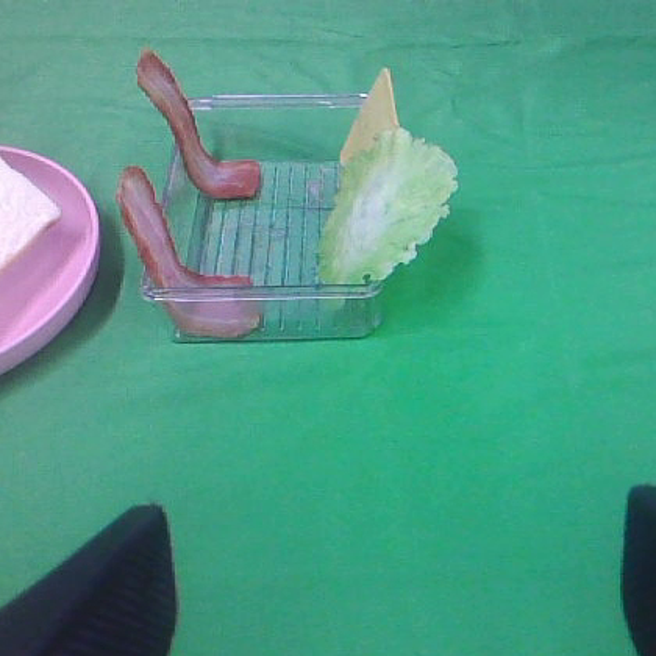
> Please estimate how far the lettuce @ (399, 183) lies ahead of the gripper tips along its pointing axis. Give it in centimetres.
Approx. 35.3 centimetres
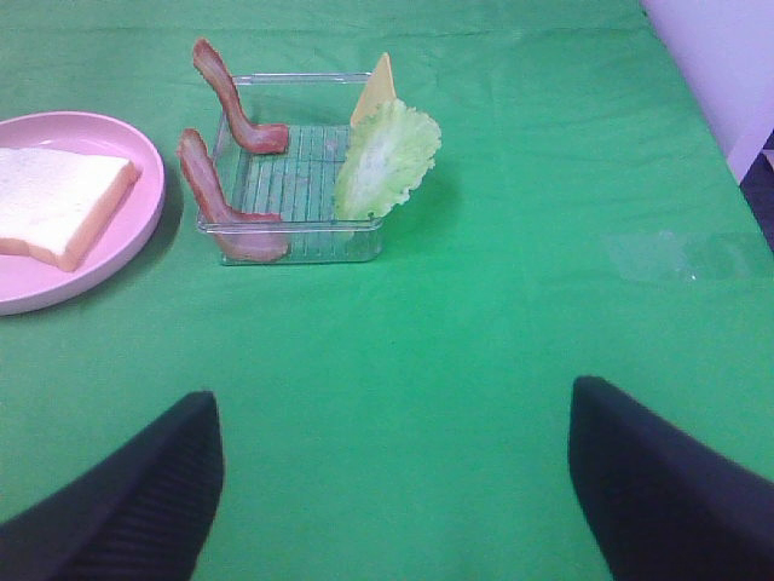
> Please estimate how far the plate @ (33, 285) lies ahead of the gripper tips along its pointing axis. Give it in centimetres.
Approx. 30.2 centimetres
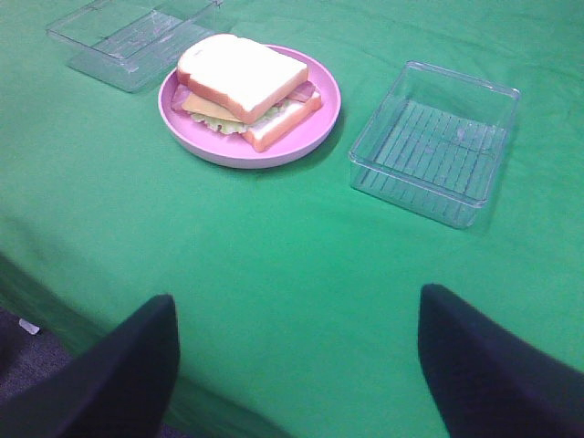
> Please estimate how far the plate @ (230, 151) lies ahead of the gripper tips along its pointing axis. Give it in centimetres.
Approx. 37.4 centimetres
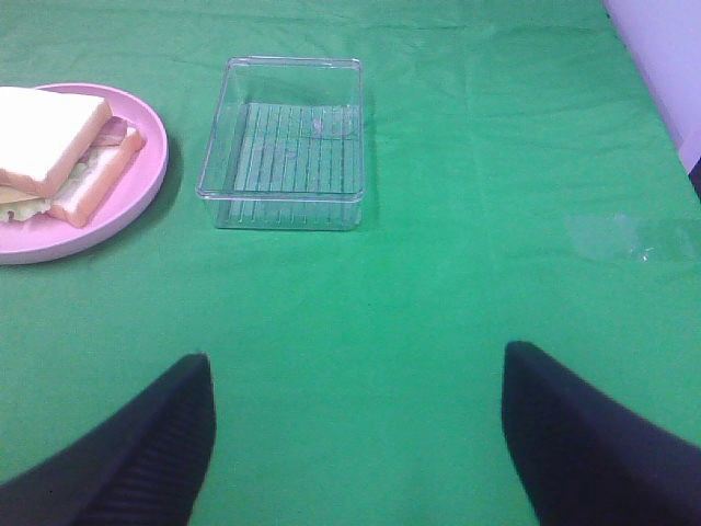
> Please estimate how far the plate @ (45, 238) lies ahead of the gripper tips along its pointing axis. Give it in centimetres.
Approx. 30.9 centimetres
